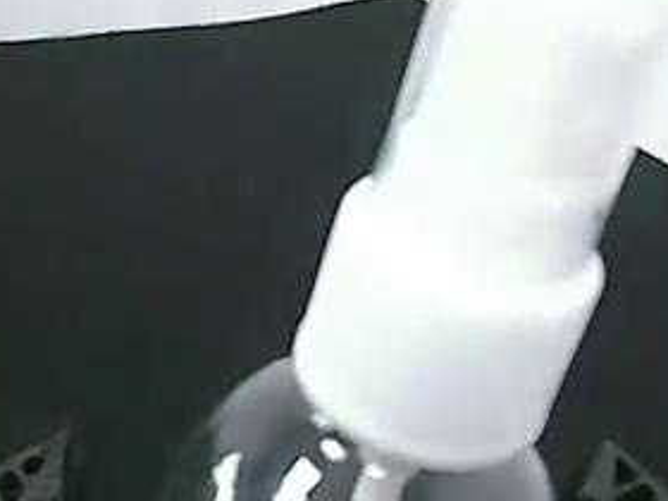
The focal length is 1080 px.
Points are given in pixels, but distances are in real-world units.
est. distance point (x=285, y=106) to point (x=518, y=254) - 268 mm
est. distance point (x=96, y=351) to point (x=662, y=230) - 203 mm
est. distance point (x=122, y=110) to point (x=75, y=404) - 123 mm
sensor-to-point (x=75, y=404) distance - 222 mm
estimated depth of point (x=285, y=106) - 355 mm
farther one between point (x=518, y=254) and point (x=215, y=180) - Point (x=215, y=180)
